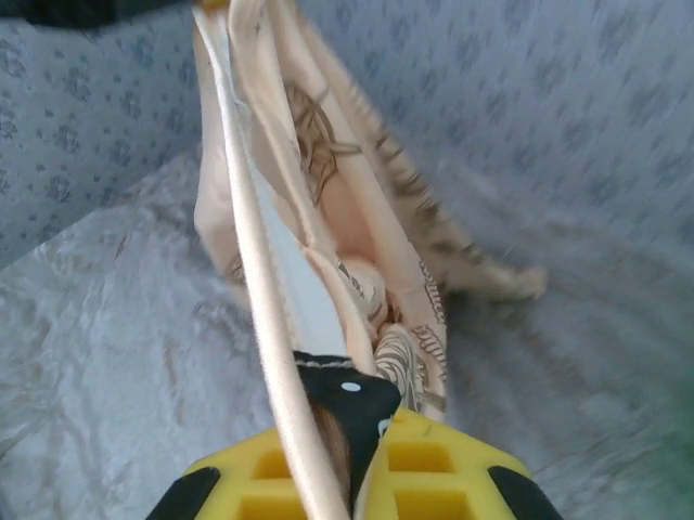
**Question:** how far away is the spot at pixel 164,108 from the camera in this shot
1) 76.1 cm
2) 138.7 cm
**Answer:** 1)

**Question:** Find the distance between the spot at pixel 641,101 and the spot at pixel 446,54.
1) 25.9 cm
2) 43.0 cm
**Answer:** 1)

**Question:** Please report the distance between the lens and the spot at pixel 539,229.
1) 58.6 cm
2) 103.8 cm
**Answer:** 1)

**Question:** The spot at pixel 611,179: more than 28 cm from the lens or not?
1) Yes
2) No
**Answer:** 1)

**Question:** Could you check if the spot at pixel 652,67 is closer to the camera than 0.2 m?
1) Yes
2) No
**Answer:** 2)

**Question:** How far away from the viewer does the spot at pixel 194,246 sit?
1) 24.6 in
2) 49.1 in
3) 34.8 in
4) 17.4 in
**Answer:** 1)

